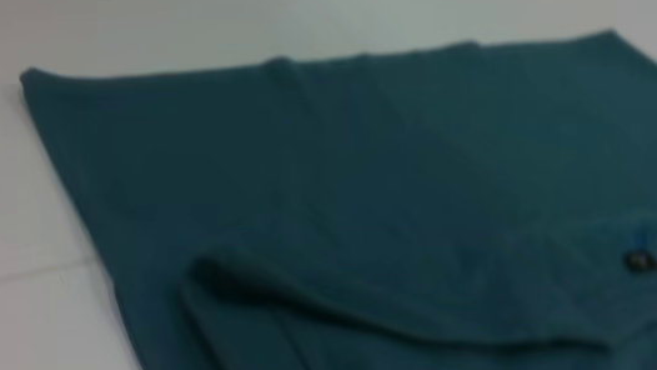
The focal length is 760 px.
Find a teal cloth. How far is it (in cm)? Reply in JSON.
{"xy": [361, 253], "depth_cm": 39.4}
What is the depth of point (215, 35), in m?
0.61
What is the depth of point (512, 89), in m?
0.59
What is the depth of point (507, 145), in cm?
51.3
